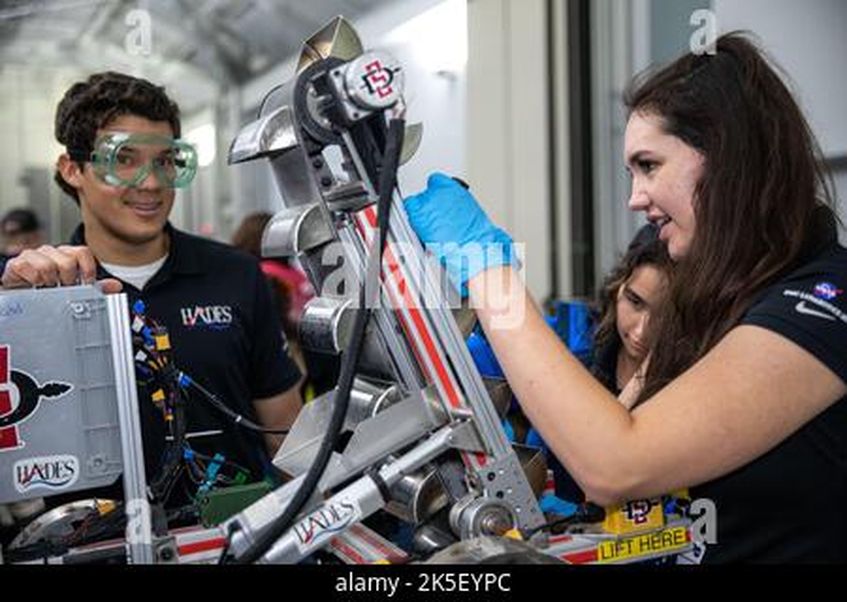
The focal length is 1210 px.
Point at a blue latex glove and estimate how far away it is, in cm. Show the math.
Location: (458, 230)
Endpoints: (424, 190), (490, 266)
Size in the image = sqrt((490 - 424)^2 + (266 - 190)^2) = 101 px
Physical size ≈ 12.7 cm
Distance from the camera = focal length * physical size / size in the image = 1210 * 12.7 / 101 = 152.1 cm
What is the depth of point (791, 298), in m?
1.53
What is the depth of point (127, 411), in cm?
154.8
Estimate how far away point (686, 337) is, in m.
1.67
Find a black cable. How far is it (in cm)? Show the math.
Location: (351, 356)
Endpoints: (256, 559), (403, 123)
Size in the image = sqrt((403 - 256)^2 + (559 - 123)^2) = 460 px
Physical size ≈ 55.0 cm
Distance from the camera = focal length * physical size / size in the image = 1210 * 55.0 / 460 = 144.7 cm
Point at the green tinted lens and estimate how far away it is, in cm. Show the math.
Location: (143, 160)
Endpoints: (93, 157), (196, 164)
Size in the image = sqrt((196 - 93)^2 + (164 - 157)^2) = 103 px
Physical size ≈ 17.4 cm
Distance from the camera = focal length * physical size / size in the image = 1210 * 17.4 / 103 = 204.4 cm
